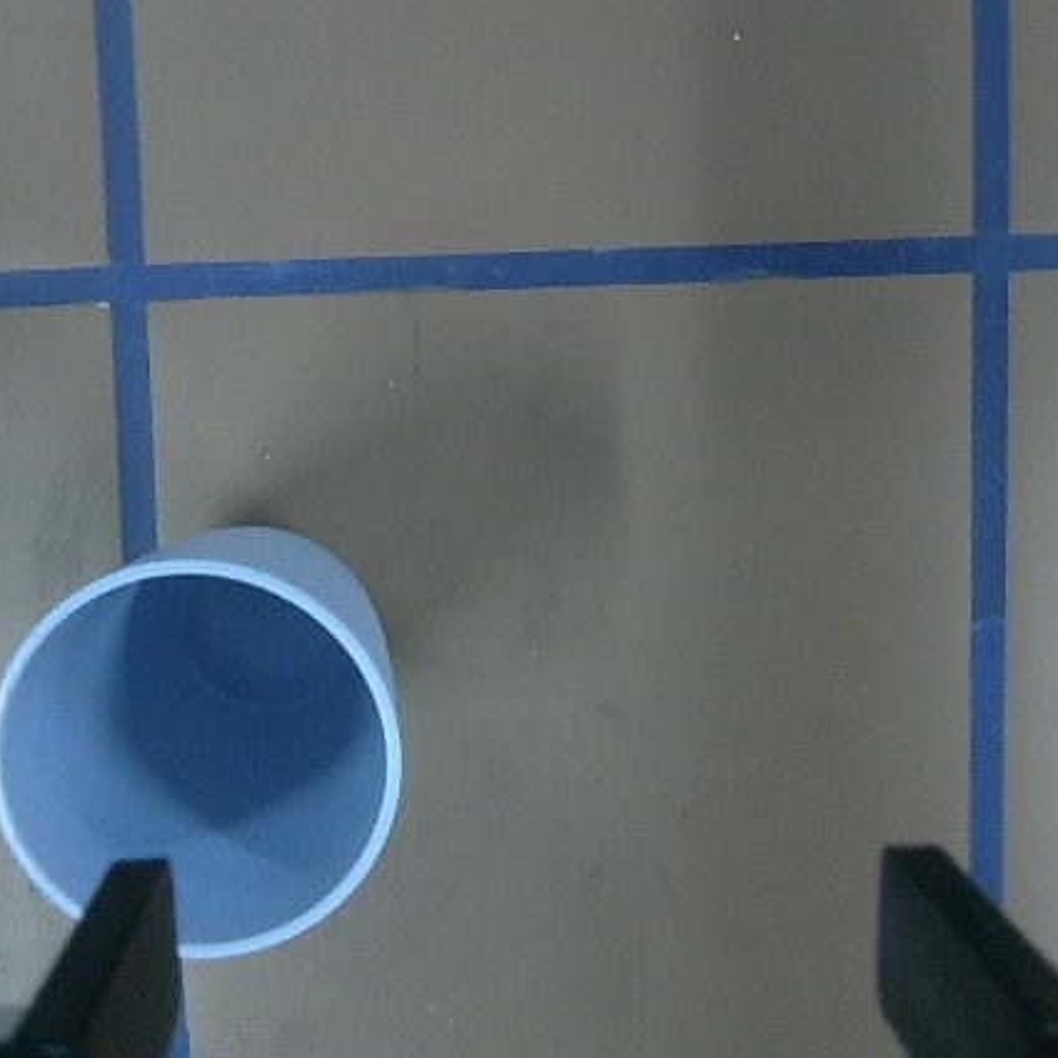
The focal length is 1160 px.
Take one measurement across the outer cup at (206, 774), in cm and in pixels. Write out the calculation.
True span ≈ 7.9 cm
Edge pixels: (136, 563), (264, 947)
Span in the image = sqrt((264 - 136)^2 + (947 - 563)^2) = 405 px
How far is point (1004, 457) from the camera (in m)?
0.322
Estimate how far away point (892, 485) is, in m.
0.322
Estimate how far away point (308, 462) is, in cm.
32.0
